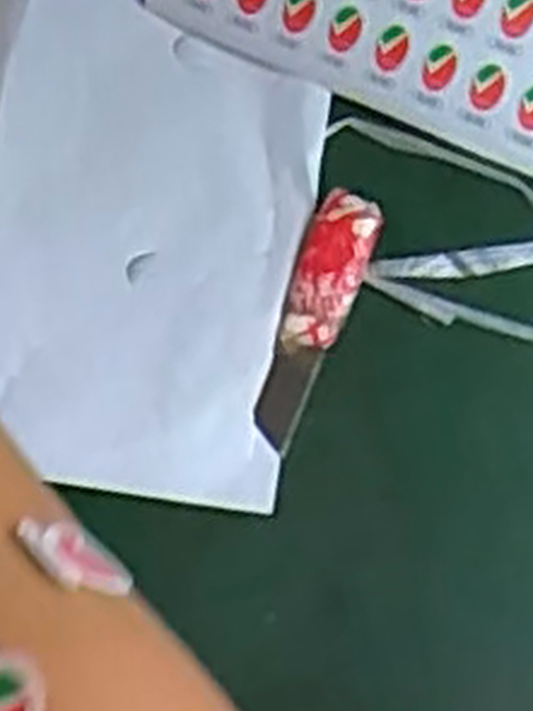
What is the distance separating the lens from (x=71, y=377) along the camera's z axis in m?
0.553

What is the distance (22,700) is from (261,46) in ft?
1.299

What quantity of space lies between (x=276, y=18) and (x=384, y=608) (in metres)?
0.254

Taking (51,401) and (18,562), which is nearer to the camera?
(18,562)

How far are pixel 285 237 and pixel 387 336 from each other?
60 mm

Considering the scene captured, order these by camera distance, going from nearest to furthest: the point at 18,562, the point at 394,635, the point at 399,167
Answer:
the point at 18,562, the point at 394,635, the point at 399,167

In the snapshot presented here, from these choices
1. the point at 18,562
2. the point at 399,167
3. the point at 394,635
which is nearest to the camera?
the point at 18,562

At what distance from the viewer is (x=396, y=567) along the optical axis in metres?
0.532

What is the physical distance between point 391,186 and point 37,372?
0.539 ft

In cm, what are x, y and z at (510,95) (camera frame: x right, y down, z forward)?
(10.3, -11.0, 57.1)

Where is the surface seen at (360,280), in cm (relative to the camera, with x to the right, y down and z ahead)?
(3.9, -3.1, 56.6)

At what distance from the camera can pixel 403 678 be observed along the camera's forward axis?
517 mm

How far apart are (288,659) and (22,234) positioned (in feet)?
0.653

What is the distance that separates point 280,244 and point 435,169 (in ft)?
0.238

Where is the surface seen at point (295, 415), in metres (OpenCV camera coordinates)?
(0.012, 0.024, 0.554)

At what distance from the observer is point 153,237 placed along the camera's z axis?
1.887 feet

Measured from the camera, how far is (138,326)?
0.561 metres

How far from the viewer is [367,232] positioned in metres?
0.567

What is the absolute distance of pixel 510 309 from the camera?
0.564 m

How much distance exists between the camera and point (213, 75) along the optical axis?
598 millimetres

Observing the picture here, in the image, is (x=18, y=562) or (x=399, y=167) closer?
(x=18, y=562)

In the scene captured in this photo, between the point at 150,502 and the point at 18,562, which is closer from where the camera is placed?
the point at 18,562

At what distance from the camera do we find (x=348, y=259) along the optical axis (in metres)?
0.564
